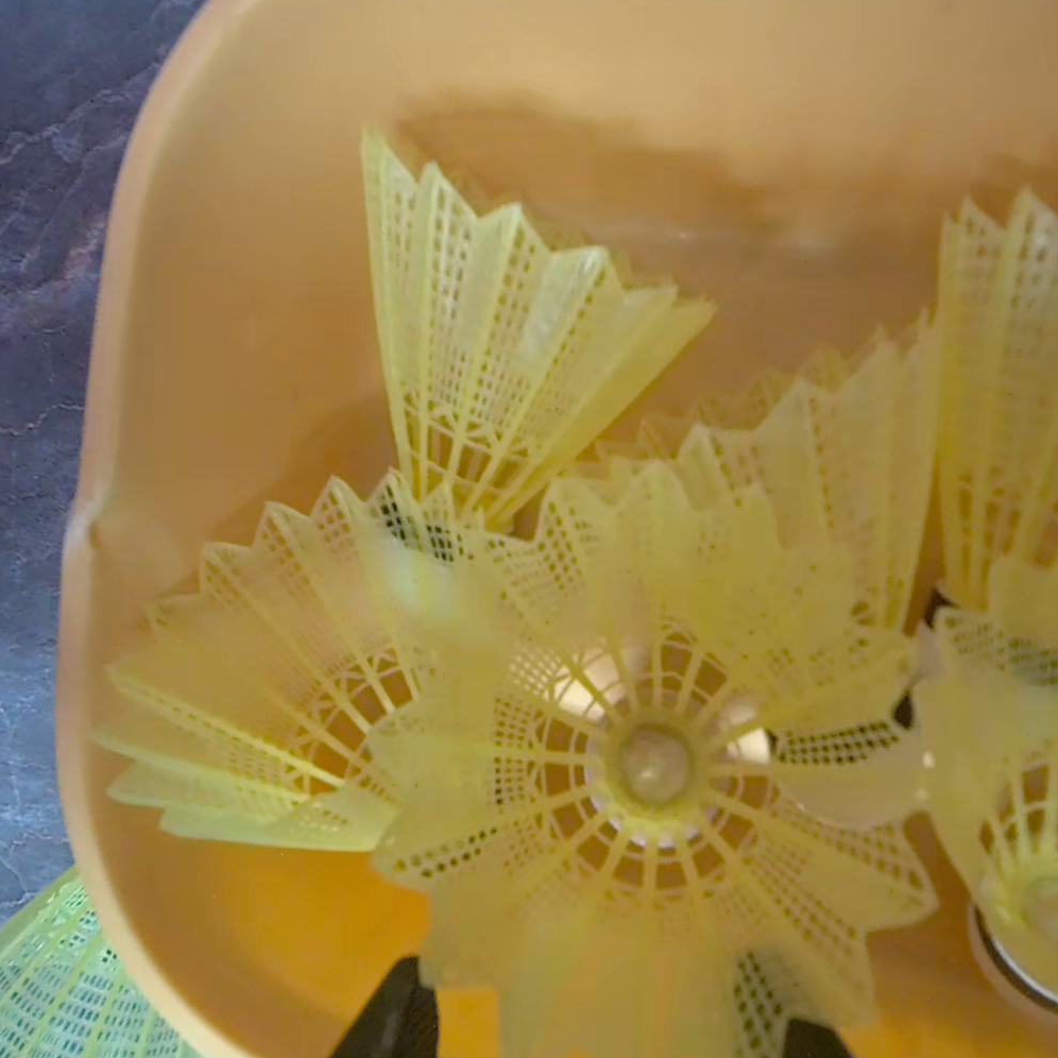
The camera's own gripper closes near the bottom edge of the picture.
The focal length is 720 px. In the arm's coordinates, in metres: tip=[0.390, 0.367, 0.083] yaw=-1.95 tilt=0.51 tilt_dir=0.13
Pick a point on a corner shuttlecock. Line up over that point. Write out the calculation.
Corner shuttlecock: at (47, 1053)
Where the gripper would land: (666, 831)
Offset right in the picture ~ -0.119 m
Offset up in the picture ~ -0.038 m
Picture right, in the arm's axes = (cos(yaw), sin(yaw)) = (cos(-1.95), sin(-1.95)) = (-0.370, -0.929)
Picture up, in the arm's axes = (-sin(yaw), cos(yaw)) = (0.929, -0.370)
Move = offset right * picture right + offset up * picture up = -0.119 * (-0.370, -0.929) + (-0.038) * (0.929, -0.370) = (0.009, 0.125) m
Target = tip + move = (0.390, 0.367) + (0.009, 0.125) = (0.399, 0.492) m
Length of the move = sqrt(0.009**2 + 0.125**2) = 0.125 m
Lined up already (within 0.02 m)? 0.125 >= 0.02, so no
